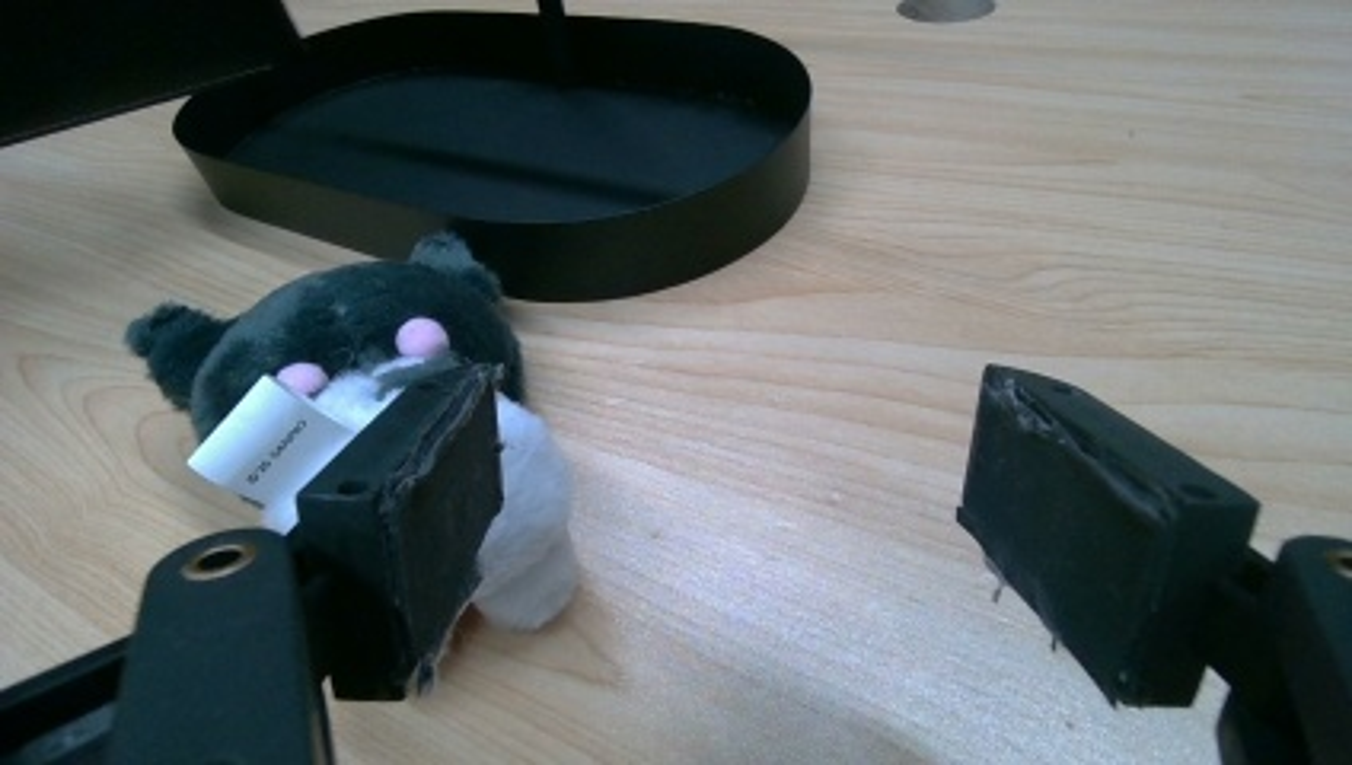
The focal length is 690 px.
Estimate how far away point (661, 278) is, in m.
0.22
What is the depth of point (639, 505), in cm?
16.3
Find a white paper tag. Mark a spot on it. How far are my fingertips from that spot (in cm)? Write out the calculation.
Where the fingertips would meet: pixel (729, 435), depth: about 11.2 cm
White paper tag: pixel (269, 447), depth: about 10.7 cm
Ahead = object depth - fingertip depth = 10.7 - 11.2 = -0.5 cm
Right of the fingertips: about -7.2 cm
Down from the fingertips: about 0.2 cm
Distance = sqrt(ahead^2 + right^2 + down^2) = sqrt((-0.5)^2 + (-7.2)^2 + 0.2^2) = 7.2 cm
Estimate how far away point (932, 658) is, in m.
0.13
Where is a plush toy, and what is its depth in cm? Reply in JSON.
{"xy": [365, 323], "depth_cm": 14.9}
